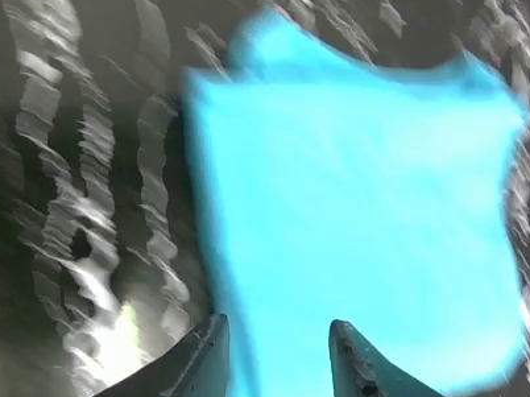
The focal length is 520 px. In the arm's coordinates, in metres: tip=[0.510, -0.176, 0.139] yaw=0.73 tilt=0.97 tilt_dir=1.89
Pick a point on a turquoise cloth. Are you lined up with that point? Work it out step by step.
Turquoise cloth: pixel (350, 177)
Where the gripper would land if lowered vertically: (156, 302)
Offset right in the image ≈ 0.095 m
Offset up in the image ≈ 0.068 m
Image right, in the arm's axes = (cos(yaw), sin(yaw)) = (cos(0.73), sin(0.73)) = (0.745, 0.667)
Image up, in the arm's axes = (-sin(yaw), cos(yaw)) = (-0.667, 0.745)
Move = offset right × image right + offset up × image up = 0.095 × (0.745, 0.667) + 0.068 × (-0.667, 0.745) = (0.025, 0.114) m
Goal = tip + move = (0.510, -0.176) + (0.025, 0.114) = (0.535, -0.062) m
Length of the move = √(0.025² + 0.114²) = 0.117 m
Lined up (within 0.02 m)? 0.117 ≥ 0.02, so no
